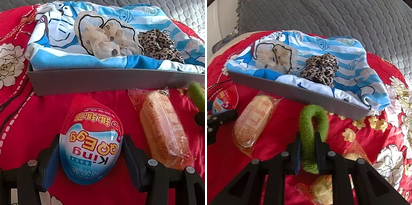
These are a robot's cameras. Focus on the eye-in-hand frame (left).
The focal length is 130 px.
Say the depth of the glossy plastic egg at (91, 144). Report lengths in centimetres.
9 cm

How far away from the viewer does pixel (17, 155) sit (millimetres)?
99 mm

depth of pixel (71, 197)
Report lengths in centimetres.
9 cm

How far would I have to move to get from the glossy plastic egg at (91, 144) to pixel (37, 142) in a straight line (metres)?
0.06 m

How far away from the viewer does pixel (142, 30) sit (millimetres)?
280 mm

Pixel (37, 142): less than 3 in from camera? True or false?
false

